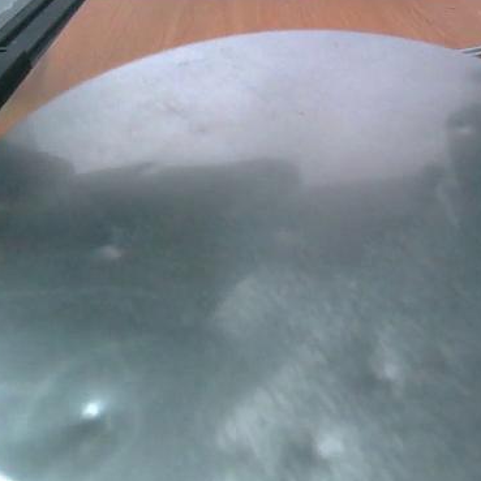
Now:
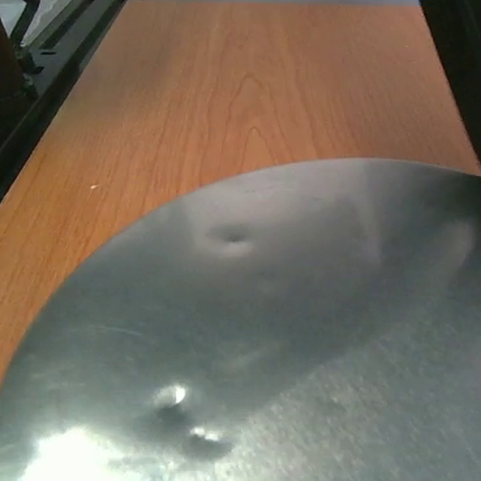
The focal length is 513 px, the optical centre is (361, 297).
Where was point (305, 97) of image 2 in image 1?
hidden
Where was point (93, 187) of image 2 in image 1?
hidden
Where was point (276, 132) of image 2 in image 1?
hidden
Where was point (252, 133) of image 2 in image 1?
hidden
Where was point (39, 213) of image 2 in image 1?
out of view
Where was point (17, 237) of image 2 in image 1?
out of view
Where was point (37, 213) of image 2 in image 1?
out of view
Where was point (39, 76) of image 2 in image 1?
out of view
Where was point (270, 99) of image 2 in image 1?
hidden
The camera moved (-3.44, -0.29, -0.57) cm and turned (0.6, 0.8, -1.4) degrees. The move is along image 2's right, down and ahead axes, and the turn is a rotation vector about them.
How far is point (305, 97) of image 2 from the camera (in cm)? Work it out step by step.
Match in image 1: hidden, so can't triangulate
Depth by eye ≈ 35.1 cm
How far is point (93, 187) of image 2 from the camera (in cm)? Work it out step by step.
Match in image 1: hidden, so can't triangulate
Depth by eye ≈ 25.8 cm
